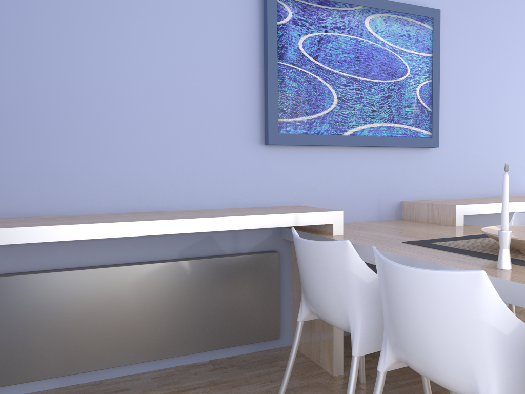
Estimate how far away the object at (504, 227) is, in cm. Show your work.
Edges: (506, 161), (505, 269)
True size ≈ 34.7 cm
Apparent size = √((506 - 505)² + (269 - 161)²) = 108 px
Focal length ≈ 450 px
Depth = focal length · true size / apparent size = 450 · 34.7 / 108 = 144.6 cm
